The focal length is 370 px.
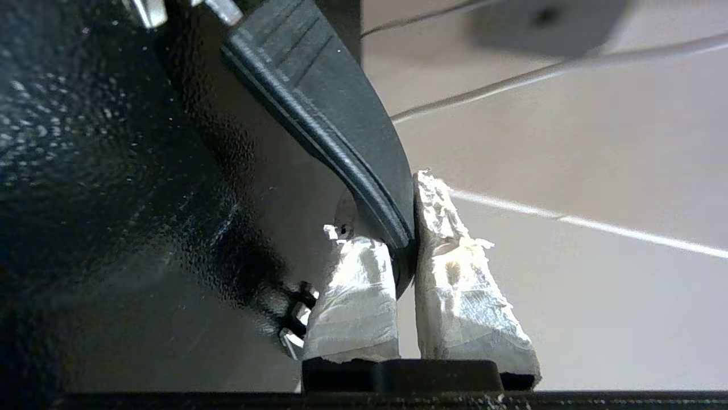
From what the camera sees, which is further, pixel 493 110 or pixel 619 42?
pixel 493 110

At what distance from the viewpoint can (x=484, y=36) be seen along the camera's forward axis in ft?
0.947

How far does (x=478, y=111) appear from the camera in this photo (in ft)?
1.195

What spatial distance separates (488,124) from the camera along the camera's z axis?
376 mm

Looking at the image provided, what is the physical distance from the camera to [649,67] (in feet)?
0.879

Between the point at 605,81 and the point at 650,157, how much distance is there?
110 mm

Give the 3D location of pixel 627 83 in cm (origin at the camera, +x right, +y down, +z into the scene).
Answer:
(20.6, -9.8, 28.5)

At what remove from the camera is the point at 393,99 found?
38.6cm

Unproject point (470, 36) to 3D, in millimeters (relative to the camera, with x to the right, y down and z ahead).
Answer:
(84, -137, 293)

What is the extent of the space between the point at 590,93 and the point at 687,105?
0.070 m

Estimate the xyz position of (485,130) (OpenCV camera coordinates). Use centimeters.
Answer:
(12.5, -8.0, 38.5)

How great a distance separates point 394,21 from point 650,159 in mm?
276

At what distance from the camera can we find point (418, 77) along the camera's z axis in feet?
1.145

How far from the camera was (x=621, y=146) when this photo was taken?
34.4 centimetres

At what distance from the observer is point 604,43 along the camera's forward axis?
26.3 cm

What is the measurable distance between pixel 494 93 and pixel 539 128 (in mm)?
63

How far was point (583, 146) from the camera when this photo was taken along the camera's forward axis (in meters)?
0.359

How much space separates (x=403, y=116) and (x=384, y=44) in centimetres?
9.4

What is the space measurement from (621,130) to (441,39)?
7.27 inches

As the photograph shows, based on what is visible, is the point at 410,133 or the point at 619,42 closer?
the point at 619,42

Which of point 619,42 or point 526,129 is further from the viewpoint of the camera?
point 526,129
